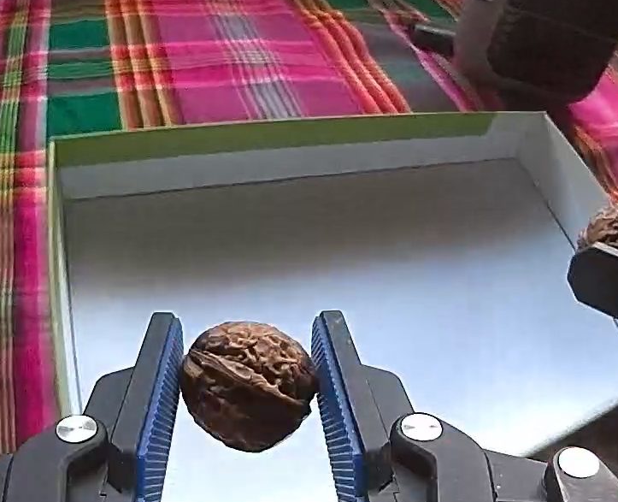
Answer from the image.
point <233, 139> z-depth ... 20.2 centimeters
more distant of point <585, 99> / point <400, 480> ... point <585, 99>
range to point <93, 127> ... 22.5 centimeters
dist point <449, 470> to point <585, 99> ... 37.8 centimeters
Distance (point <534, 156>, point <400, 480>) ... 23.6 centimeters
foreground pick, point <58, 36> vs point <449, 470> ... point <449, 470>
